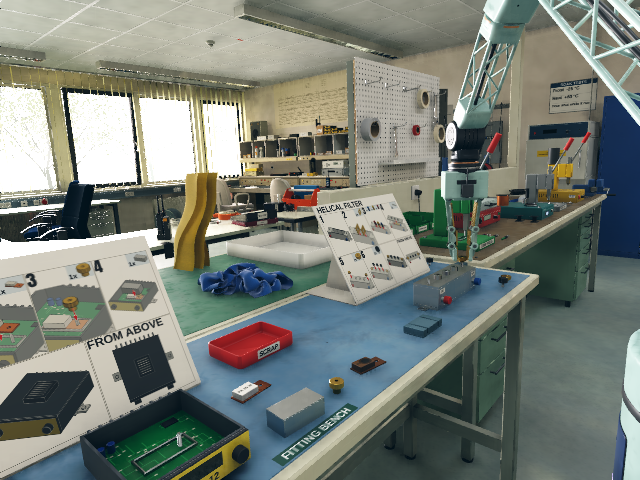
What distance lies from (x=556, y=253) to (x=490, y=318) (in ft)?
9.004

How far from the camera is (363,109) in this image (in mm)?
2137

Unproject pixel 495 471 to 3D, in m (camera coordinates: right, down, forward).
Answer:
(0.702, 0.926, 1.704)

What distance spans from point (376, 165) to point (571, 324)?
2000 millimetres

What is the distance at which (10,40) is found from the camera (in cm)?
502.3

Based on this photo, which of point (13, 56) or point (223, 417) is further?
point (13, 56)

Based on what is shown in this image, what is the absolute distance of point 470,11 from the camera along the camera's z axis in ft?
15.310

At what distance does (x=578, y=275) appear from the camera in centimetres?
334.6

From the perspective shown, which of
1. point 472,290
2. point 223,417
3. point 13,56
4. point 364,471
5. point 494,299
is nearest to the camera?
point 223,417

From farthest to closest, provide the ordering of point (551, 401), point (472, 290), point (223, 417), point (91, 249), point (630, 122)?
point (630, 122)
point (551, 401)
point (472, 290)
point (91, 249)
point (223, 417)

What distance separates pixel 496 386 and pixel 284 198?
3.203 meters

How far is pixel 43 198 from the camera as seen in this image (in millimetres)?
6512

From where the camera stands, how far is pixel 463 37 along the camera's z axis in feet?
18.754

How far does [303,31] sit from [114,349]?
490.3 centimetres

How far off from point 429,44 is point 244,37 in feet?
8.515

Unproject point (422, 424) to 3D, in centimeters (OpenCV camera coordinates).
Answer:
(48.6, 87.4, 201.8)

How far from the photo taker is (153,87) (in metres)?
7.815

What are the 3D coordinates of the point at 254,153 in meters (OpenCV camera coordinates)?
(-1.366, -1.804, 8.887)

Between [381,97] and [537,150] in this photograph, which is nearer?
[381,97]

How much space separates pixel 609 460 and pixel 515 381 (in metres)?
0.739

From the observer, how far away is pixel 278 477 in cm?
54.8

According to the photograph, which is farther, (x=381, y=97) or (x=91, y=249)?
(x=381, y=97)

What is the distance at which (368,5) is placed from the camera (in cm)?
434.9
